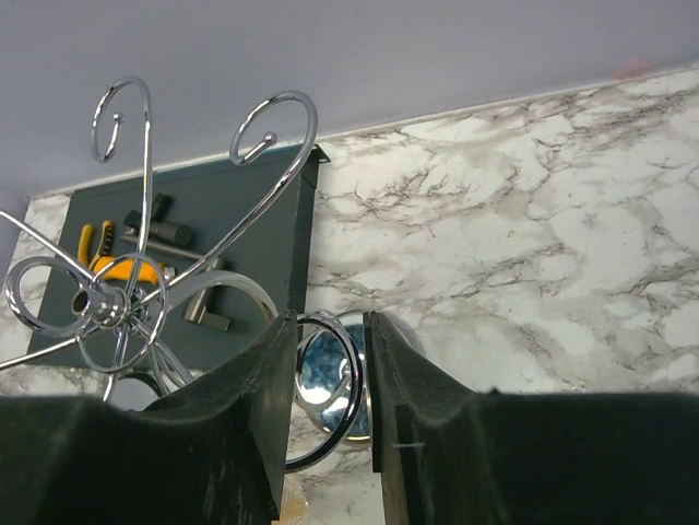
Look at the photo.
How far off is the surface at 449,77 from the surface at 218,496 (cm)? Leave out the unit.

52.2

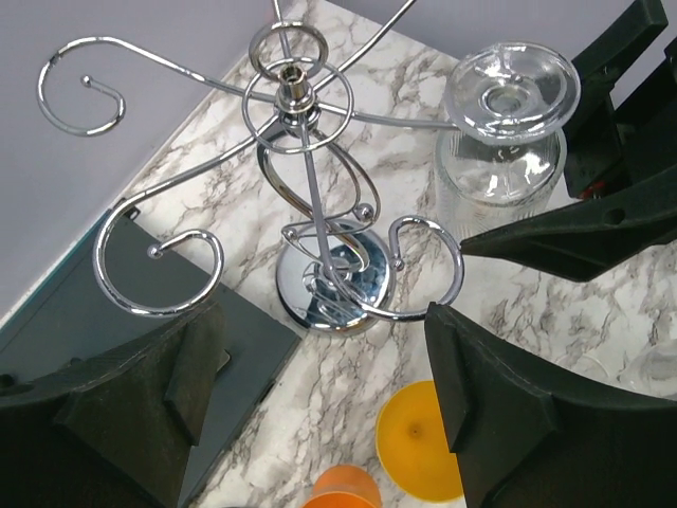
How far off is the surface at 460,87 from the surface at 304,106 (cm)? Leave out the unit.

7.5

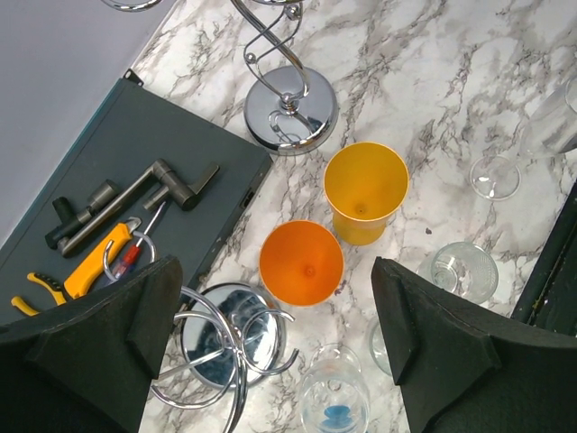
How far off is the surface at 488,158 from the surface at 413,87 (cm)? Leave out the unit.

15.5

